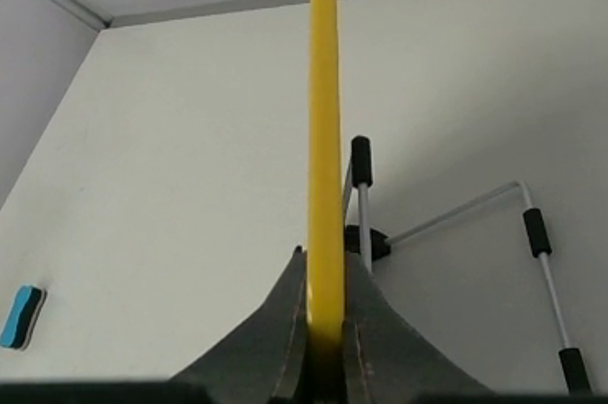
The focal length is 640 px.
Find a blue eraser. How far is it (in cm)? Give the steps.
Location: (30, 298)
Opposite edges: (10, 348), (34, 288)
Size in the image = sqrt((34 - 10)^2 + (348 - 288)^2) = 65 px
Physical size: about 6.9 cm
Distance from the camera = focal length * physical size / size in the image = 640 * 6.9 / 65 = 67.9 cm
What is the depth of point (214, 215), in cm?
58.2
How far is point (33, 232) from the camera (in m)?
0.86
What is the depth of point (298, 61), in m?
0.60
